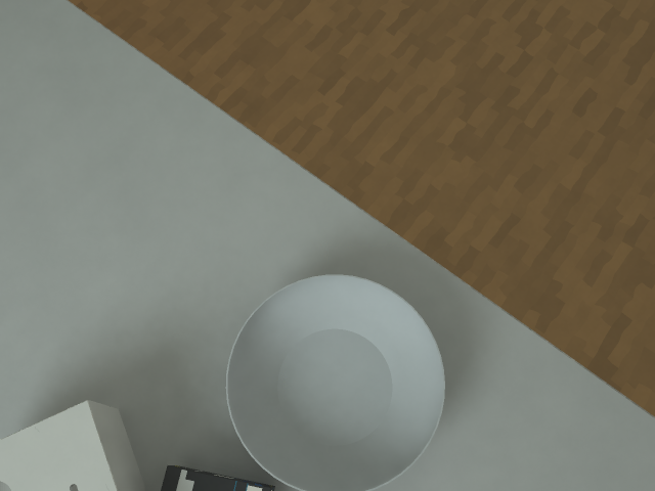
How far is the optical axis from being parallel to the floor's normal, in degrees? 20 deg
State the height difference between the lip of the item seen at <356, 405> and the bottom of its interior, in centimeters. 3.8 cm
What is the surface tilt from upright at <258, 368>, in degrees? 58 deg
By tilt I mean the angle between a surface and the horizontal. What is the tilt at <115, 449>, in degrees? 90 deg
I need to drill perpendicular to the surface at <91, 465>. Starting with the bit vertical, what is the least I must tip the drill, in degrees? 0 deg
